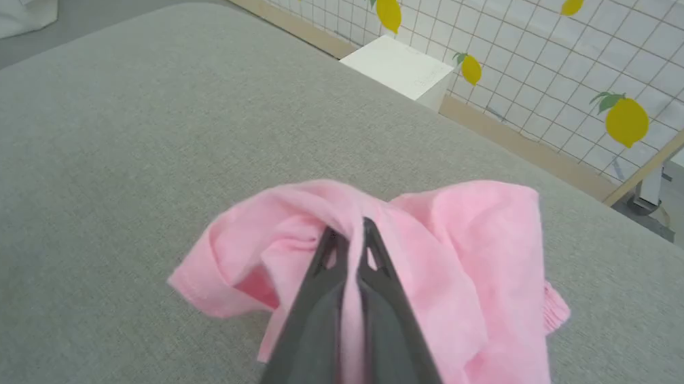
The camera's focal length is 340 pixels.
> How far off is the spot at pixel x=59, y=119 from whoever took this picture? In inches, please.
Around 12.5 inches.
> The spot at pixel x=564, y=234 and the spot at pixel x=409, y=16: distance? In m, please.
I'd say 0.720 meters.
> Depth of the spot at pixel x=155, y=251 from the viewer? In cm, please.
I'd estimate 23.8 centimeters.
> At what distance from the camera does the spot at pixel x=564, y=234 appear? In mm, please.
Close to 279 millimeters.
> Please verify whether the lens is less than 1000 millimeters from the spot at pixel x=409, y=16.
yes
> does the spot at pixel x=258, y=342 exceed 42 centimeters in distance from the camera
no
